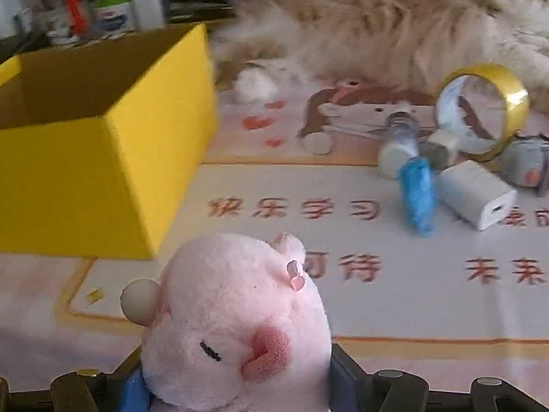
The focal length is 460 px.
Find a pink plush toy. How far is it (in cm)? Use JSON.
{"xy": [239, 346], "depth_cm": 10.8}
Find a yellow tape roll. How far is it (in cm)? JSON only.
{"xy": [485, 109], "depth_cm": 45.1}
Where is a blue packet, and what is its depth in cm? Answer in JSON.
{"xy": [418, 197], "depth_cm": 30.8}
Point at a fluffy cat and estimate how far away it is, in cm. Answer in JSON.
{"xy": [406, 24], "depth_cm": 46.2}
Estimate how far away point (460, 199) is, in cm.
31.3
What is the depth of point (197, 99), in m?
0.40
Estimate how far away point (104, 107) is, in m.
0.48
